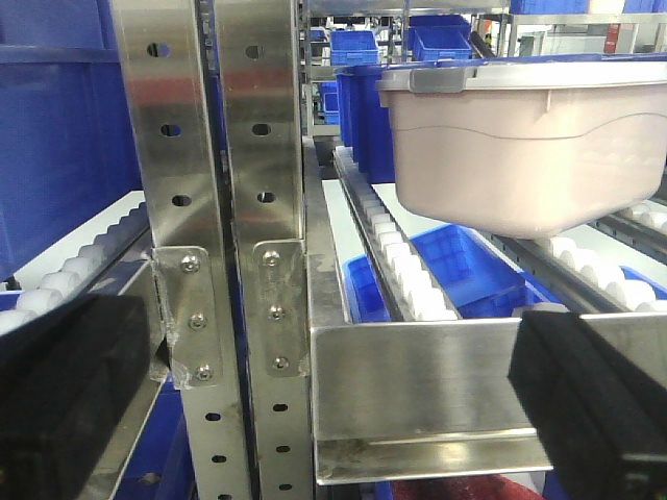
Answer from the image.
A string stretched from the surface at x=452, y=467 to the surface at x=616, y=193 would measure 33.4 centimetres.
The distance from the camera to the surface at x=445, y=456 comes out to 30.4 centimetres.
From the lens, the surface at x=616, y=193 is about 49.5 centimetres away.
